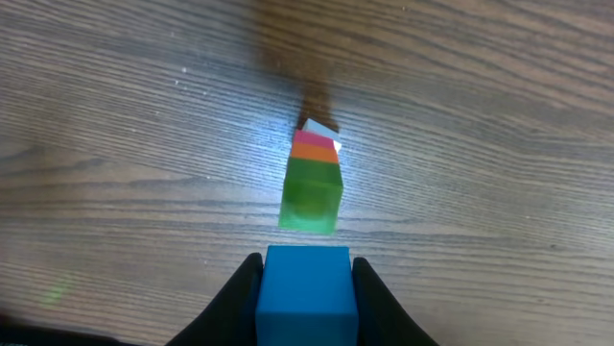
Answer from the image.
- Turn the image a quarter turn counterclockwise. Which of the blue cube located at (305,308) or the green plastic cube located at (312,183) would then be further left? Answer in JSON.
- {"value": "the green plastic cube"}
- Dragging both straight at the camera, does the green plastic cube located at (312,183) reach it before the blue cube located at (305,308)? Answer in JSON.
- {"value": "no"}
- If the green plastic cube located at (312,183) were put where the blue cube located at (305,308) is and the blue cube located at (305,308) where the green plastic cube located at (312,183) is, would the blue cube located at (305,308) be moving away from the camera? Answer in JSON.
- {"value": "yes"}
